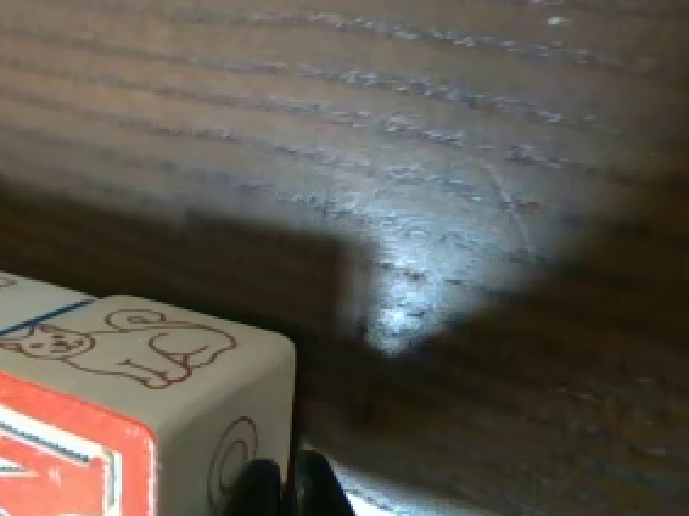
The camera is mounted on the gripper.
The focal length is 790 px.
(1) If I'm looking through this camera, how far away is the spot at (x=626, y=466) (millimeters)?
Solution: 91 mm
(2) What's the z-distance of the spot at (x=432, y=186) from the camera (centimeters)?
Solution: 9.3 cm
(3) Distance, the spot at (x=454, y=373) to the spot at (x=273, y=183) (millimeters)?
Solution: 32 mm
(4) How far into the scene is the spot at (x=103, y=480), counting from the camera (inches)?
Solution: 3.1 in
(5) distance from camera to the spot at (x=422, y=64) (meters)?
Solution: 0.090 m
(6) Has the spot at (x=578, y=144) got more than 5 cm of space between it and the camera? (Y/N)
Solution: Y
